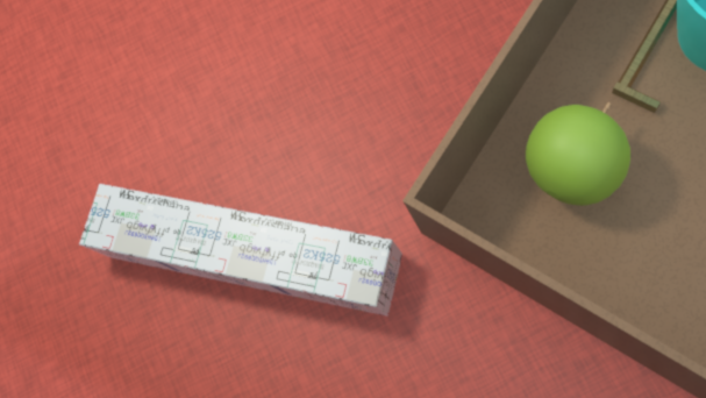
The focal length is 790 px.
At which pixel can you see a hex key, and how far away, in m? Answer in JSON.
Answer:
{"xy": [641, 58], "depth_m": 0.502}

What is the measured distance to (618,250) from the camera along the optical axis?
18.83 inches

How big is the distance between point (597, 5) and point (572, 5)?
1.7 cm

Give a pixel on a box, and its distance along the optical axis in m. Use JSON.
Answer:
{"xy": [244, 248], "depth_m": 0.495}

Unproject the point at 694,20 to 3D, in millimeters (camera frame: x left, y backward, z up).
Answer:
(-196, -442, 103)

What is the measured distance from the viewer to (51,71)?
61.3 centimetres

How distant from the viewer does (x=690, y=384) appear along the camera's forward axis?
0.422m

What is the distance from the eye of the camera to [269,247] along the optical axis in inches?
19.36

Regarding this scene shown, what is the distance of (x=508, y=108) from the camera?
0.521 meters

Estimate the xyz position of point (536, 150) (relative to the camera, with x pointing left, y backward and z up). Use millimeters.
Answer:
(-108, -457, 28)

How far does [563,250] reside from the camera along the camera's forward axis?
486 mm

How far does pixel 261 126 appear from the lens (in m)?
0.561

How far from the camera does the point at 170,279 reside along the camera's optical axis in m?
0.543
